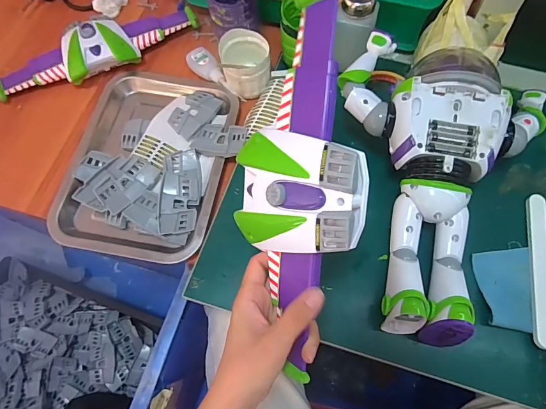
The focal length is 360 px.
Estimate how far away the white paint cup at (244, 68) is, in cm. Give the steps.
Edges: (244, 28), (244, 100)
True size ≈ 9.5 cm
Size in pixels = 100 - 28 = 72 px
Depth = focal length · true size / size in pixels = 360 · 9.5 / 72 = 47.5 cm
